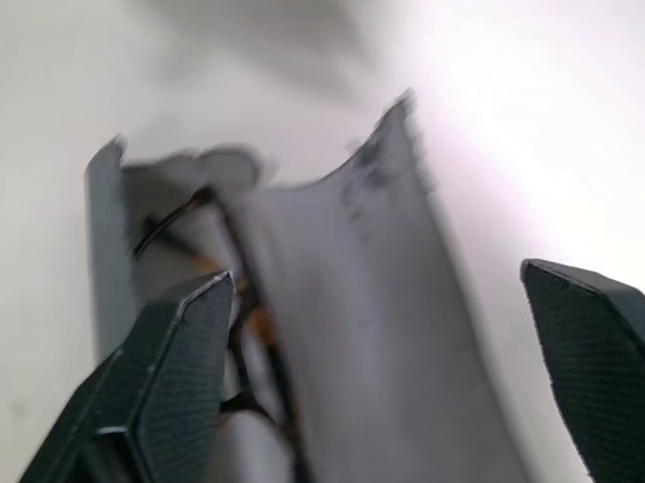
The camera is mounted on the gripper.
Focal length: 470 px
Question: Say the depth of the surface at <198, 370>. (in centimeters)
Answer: 7.7cm

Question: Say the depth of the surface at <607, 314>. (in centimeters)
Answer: 7.0cm

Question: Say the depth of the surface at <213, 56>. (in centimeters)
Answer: 20.5cm

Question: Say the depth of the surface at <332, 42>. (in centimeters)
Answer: 22.7cm

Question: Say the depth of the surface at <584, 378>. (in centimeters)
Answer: 7.6cm

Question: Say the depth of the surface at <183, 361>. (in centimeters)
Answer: 7.0cm

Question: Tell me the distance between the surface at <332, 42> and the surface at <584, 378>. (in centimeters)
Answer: 19.5cm

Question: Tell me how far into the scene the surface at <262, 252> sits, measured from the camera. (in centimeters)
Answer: 16.8cm

